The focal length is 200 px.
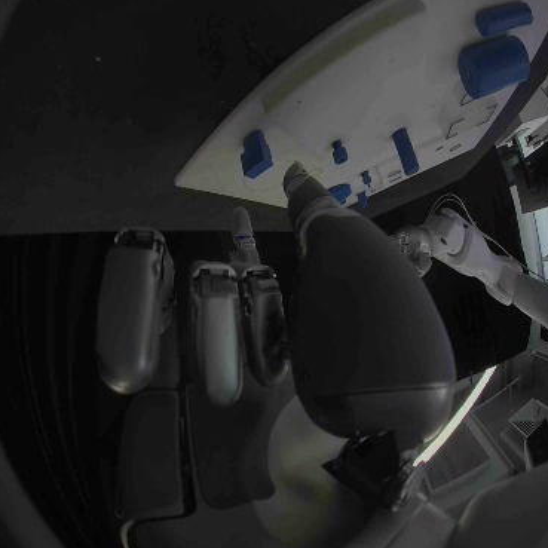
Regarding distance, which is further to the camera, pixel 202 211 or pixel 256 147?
pixel 202 211

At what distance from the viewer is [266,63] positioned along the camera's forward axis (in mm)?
93

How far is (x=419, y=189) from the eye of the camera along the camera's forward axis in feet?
1.63

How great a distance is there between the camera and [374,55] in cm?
7.3

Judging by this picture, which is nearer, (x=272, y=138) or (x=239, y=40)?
(x=239, y=40)

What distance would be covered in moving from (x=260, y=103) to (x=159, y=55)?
0.231ft

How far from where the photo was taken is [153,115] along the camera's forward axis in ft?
0.34

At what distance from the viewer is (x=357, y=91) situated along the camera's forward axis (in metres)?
0.10

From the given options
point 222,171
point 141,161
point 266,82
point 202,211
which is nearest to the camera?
point 266,82

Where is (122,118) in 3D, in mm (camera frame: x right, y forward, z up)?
(-103, 93, 78)

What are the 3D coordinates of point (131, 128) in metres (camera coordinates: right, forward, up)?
(-0.103, 0.104, 0.077)

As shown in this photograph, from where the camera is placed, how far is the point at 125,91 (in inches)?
3.06

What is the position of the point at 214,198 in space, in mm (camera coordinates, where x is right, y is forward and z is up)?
(-76, 238, 75)

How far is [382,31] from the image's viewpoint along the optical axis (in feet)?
0.20

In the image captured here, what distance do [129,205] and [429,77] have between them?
319 mm

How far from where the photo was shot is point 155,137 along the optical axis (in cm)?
12.0

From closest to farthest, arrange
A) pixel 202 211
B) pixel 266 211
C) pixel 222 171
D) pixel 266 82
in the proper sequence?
pixel 266 82 → pixel 222 171 → pixel 202 211 → pixel 266 211

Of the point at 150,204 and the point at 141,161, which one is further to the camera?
the point at 150,204

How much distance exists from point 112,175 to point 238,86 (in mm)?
130

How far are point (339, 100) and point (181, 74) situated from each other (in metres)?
0.10

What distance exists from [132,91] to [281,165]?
151 millimetres

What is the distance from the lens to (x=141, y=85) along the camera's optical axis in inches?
3.13
